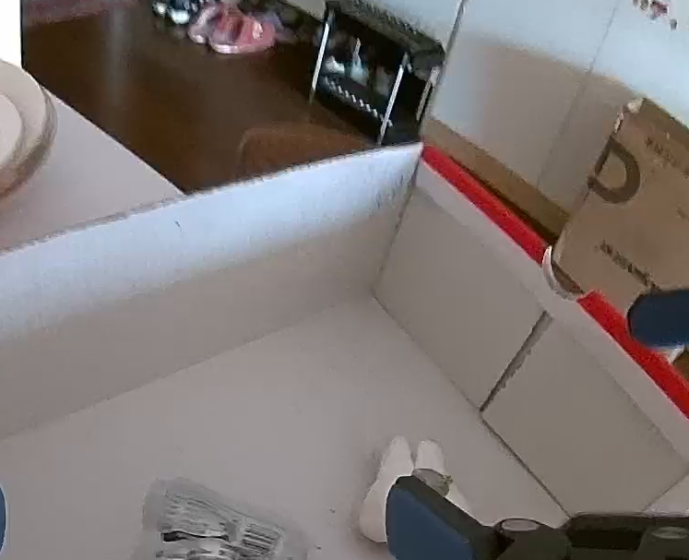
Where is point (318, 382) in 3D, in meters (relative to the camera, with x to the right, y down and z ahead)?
(-0.013, 0.053, 0.362)

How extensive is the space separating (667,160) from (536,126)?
462 millimetres

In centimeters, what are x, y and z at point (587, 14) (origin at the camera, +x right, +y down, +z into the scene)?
(65.6, -68.2, 163.4)

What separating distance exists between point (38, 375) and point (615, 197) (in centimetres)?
157.8

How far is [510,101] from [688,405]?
5.708 feet

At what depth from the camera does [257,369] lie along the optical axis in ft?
1.172

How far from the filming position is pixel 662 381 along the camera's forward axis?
10.93 inches

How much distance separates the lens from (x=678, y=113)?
157.2 cm

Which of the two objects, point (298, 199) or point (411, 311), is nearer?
point (298, 199)

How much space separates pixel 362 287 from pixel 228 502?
0.156 m

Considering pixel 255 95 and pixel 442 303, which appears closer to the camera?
pixel 442 303

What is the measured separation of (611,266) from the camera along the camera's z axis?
1678 mm

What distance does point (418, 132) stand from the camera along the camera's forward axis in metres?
2.126

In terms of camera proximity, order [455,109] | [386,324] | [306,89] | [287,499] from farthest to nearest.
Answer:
1. [306,89]
2. [455,109]
3. [386,324]
4. [287,499]

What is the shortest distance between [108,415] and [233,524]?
0.083m

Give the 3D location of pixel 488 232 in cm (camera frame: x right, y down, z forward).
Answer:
(7.0, -2.3, 33.0)

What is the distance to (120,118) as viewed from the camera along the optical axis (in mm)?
1869

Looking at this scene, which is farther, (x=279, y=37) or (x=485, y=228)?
(x=279, y=37)

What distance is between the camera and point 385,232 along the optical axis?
14.87 inches

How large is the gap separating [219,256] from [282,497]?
114 mm

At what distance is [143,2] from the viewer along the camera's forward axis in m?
2.504

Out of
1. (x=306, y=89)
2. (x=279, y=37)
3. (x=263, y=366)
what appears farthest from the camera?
(x=279, y=37)

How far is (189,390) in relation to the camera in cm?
33.5
